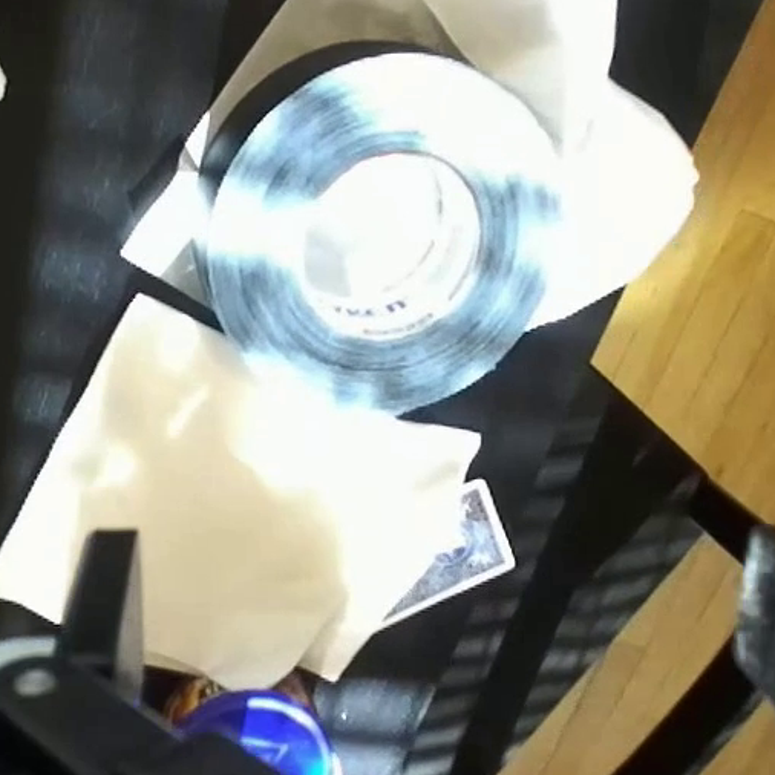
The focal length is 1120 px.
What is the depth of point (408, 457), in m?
0.57
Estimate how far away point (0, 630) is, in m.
0.57
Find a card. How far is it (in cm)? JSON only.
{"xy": [469, 549], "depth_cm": 61.5}
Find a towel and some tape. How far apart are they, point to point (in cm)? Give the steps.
Towel: pixel (232, 503), depth ≈ 56.0 cm
Tape: pixel (262, 235), depth ≈ 46.1 cm
Offset across the image ≈ 11.7 cm
Depth offset = 56.0 − 46.1 = 9.9 cm
Total distance = √(offset across the image² + depth offset²) = √(11.7² + 9.9²) = 15.3 cm
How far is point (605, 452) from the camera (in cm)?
102.4
